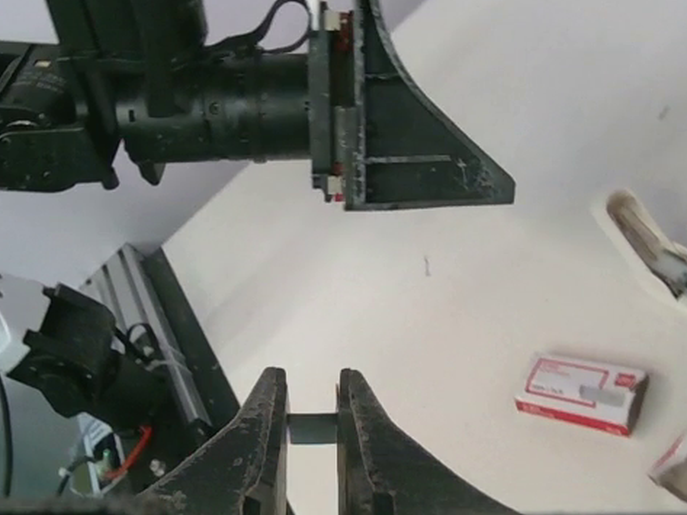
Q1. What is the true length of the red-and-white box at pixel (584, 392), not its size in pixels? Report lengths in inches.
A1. around 2.5 inches

